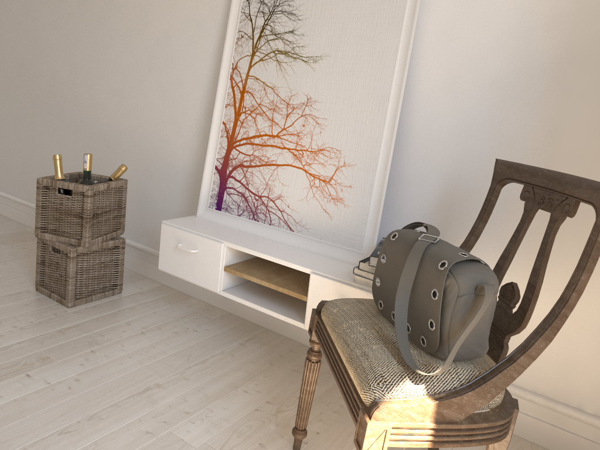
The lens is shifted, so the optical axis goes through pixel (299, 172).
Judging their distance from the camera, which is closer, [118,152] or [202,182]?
[202,182]

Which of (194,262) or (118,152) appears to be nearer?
(194,262)

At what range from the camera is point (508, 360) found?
1040 mm

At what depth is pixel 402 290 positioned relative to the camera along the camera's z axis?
3.74 feet

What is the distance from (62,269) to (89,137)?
3.04 feet

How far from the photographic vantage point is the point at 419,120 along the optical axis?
1.81 meters

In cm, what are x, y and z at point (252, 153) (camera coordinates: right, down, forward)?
(-19, -8, 210)

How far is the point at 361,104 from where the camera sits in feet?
6.03

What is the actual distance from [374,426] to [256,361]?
42.4 inches

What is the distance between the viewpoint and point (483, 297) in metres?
1.06

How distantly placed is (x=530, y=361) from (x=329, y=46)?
128 cm

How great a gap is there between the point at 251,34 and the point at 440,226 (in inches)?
42.5

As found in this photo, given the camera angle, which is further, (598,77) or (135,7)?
(135,7)

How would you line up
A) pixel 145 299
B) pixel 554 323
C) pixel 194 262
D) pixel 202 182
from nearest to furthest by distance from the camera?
pixel 554 323, pixel 194 262, pixel 202 182, pixel 145 299

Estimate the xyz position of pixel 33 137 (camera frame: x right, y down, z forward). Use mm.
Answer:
(-1693, -222, 3279)

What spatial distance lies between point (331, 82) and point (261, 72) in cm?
34

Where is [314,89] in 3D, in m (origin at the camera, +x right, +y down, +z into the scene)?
(0.05, -0.31, 1.95)

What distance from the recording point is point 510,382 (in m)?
1.03

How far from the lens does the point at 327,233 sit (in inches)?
74.2

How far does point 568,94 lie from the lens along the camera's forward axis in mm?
1545

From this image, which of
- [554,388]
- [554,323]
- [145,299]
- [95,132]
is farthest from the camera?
[95,132]

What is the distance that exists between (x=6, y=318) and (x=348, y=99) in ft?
5.30

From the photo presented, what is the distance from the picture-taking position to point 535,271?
1.20 m
